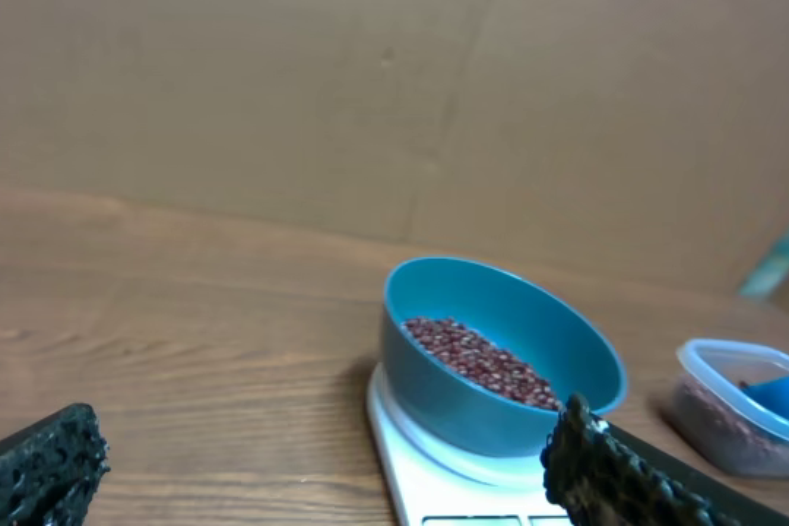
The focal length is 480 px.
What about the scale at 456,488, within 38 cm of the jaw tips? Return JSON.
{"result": true}

